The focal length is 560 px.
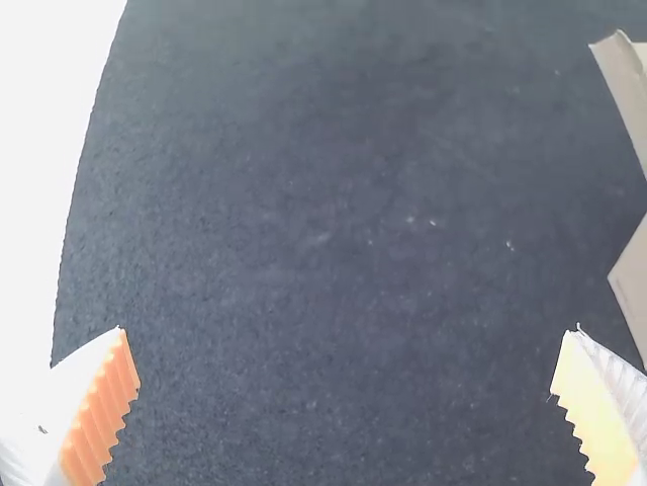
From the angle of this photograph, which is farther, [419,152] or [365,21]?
[365,21]

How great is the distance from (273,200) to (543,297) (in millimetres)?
217

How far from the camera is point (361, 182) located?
1.434 feet

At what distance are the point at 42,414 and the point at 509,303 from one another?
33.5 cm

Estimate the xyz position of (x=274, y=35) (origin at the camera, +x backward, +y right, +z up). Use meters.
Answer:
(-0.548, -0.078, 0.230)

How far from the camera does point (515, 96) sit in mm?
487

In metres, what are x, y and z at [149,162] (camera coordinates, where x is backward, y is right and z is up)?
(-0.461, -0.176, 0.080)

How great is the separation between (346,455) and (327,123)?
27.9 centimetres

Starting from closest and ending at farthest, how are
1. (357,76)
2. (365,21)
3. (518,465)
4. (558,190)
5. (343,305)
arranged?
(518,465)
(343,305)
(558,190)
(357,76)
(365,21)

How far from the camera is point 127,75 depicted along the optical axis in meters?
0.533

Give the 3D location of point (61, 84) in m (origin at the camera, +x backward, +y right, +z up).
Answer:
(-0.544, -0.337, 0.197)

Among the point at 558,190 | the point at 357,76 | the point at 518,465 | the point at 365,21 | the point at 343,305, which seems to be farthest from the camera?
the point at 365,21

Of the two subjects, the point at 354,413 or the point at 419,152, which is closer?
the point at 354,413

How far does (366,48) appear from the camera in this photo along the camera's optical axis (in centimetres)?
52.9

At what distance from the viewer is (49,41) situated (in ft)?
1.980

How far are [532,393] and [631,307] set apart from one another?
0.102 m

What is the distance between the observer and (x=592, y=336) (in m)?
0.360

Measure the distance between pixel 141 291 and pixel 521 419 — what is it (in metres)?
0.285

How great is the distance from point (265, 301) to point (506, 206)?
0.648 feet

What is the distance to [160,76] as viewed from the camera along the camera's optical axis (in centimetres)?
52.6

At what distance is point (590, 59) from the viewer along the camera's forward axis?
52.2 cm

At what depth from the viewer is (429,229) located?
0.412m
